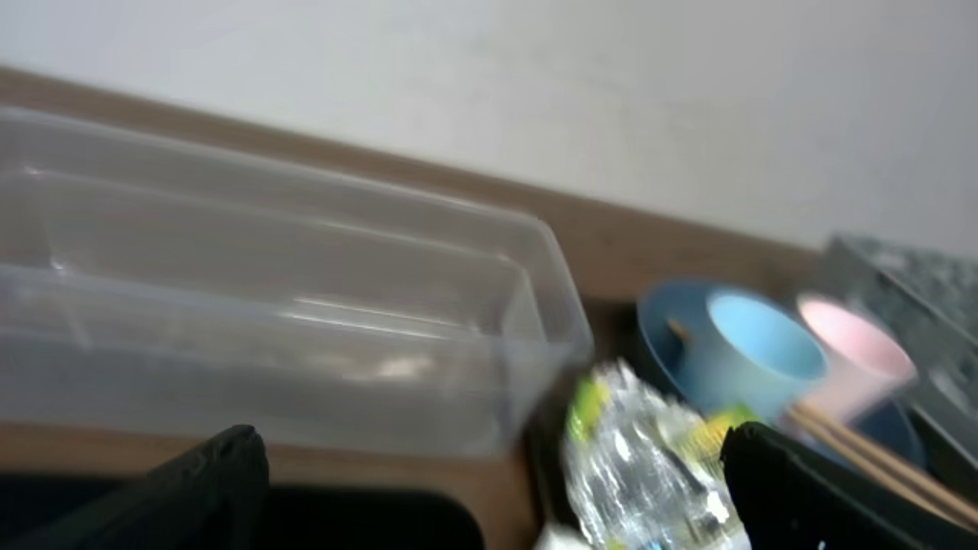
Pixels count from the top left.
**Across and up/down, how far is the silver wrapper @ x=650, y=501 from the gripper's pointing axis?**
right by 7.8cm; down by 13.4cm

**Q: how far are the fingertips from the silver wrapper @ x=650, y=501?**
18.4cm

